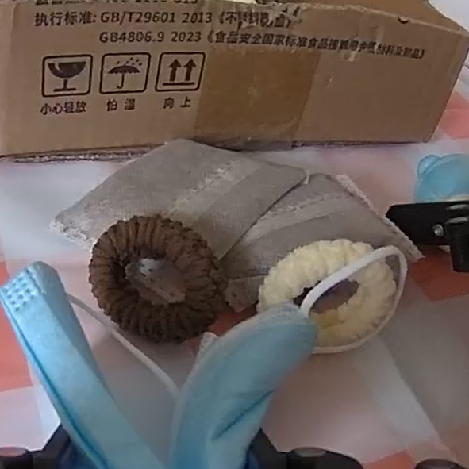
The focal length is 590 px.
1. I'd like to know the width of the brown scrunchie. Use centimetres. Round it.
5 cm
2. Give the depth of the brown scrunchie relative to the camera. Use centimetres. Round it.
20 cm
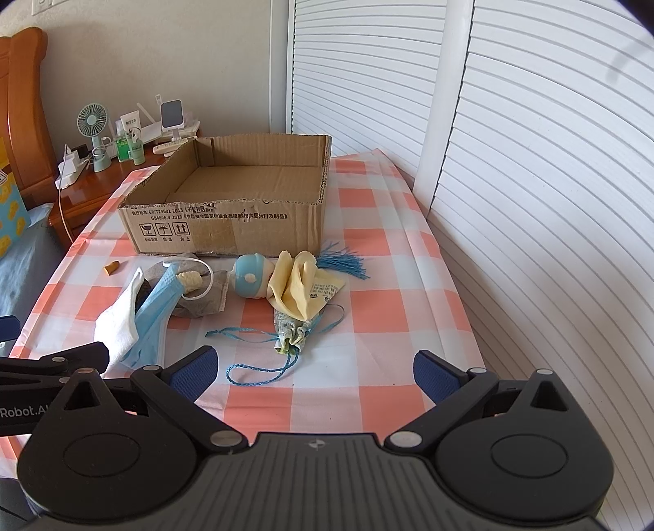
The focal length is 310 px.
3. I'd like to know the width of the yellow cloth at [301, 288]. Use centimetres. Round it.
6 cm
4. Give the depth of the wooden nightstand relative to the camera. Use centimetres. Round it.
60 cm
